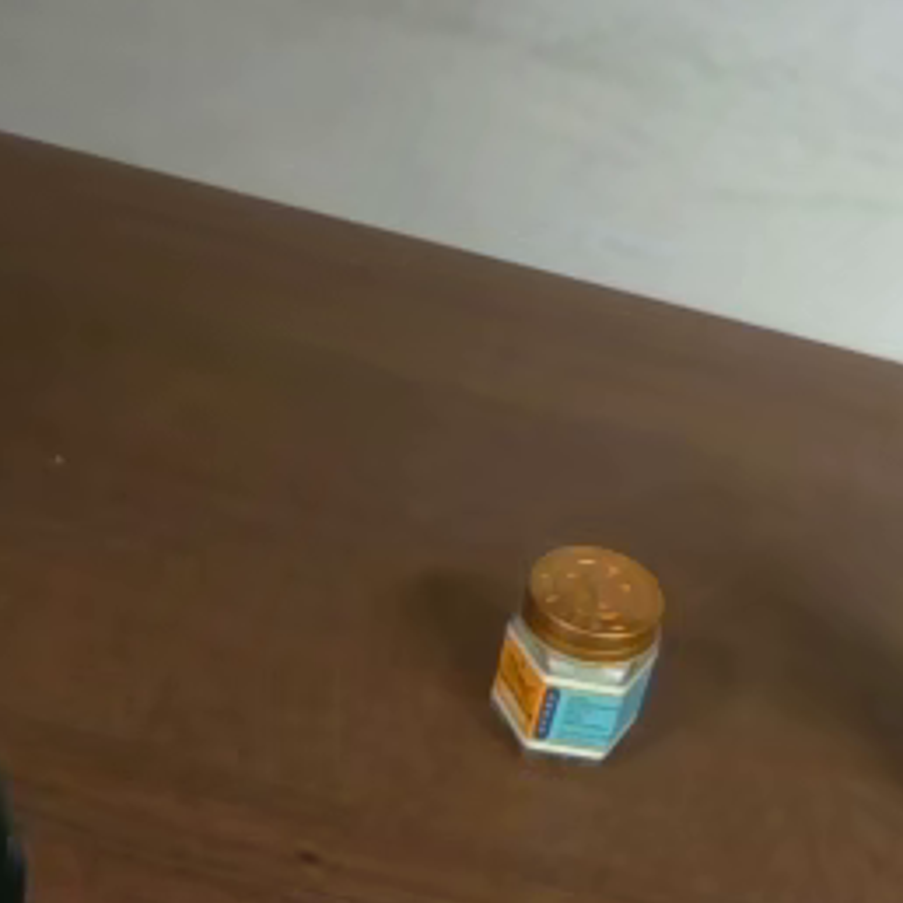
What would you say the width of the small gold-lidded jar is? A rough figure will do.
39mm
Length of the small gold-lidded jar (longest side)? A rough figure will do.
60mm
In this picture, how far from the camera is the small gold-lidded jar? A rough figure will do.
303mm
